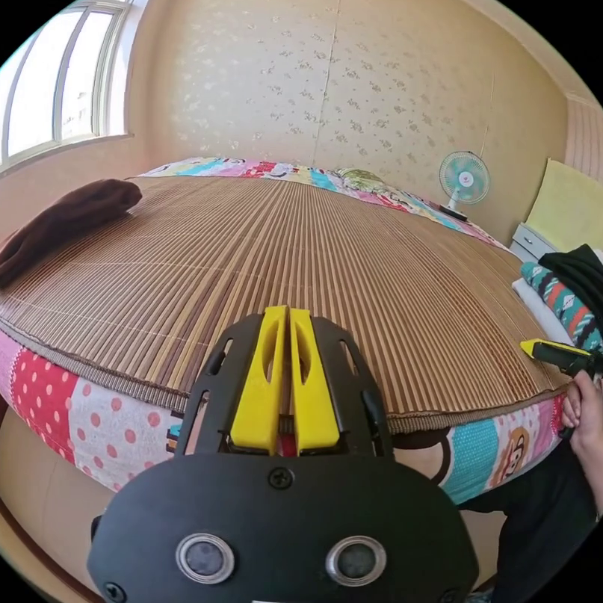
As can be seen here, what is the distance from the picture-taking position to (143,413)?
0.417 ft

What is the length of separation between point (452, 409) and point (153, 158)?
8.585 ft

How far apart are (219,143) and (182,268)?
1.97 m

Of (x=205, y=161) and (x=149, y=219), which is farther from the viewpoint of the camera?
(x=205, y=161)

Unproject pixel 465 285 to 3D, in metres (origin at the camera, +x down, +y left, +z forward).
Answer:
(-0.046, -0.416, 0.445)

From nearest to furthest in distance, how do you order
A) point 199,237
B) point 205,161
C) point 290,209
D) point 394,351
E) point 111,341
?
point 111,341 → point 394,351 → point 199,237 → point 290,209 → point 205,161

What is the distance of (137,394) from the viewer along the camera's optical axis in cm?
13.3

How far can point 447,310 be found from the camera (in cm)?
34.1

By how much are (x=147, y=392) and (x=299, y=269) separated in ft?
0.88

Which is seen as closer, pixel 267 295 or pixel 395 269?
pixel 267 295

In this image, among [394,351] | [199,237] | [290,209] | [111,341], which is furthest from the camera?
[290,209]

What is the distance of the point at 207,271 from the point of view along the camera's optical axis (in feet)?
0.94

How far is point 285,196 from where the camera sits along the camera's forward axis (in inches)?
28.77

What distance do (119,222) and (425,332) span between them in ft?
2.40

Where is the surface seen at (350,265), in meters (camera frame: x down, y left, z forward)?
(-0.066, -0.090, 0.380)

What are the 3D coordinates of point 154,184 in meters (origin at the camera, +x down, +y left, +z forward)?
(-0.577, 0.693, 0.775)

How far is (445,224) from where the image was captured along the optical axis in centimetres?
104.9

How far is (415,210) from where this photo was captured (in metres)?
1.12

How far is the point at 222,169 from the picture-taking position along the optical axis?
3.746 feet

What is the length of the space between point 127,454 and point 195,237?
0.37 metres

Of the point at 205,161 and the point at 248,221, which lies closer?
the point at 248,221

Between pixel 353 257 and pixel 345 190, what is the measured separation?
904mm

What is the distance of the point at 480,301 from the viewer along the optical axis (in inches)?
15.71
